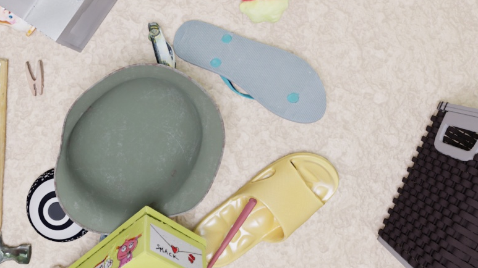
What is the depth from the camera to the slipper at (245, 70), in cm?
92.3
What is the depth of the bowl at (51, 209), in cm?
90.0
